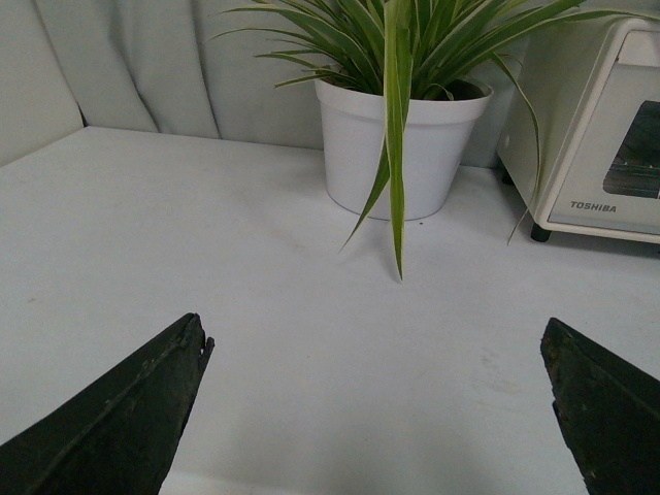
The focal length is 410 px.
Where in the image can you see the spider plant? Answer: (397, 145)
